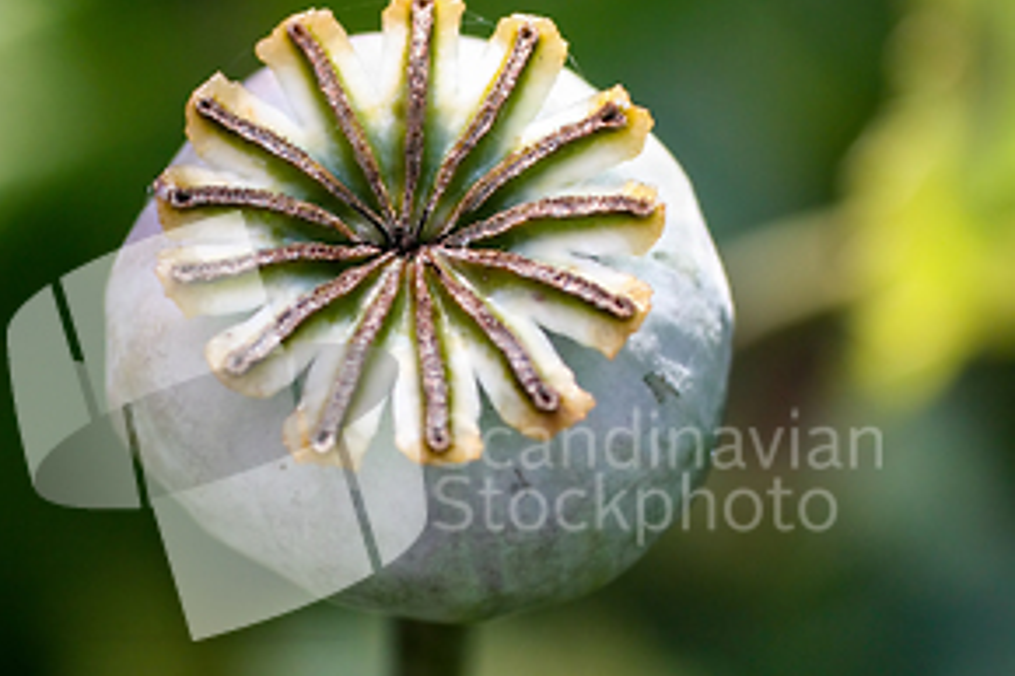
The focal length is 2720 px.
Seen from the camera, the green seed pod at (432, 299) lies at a depth of 17 cm.
The physical width of the green seed pod at (432, 299) comes out to 4 cm.
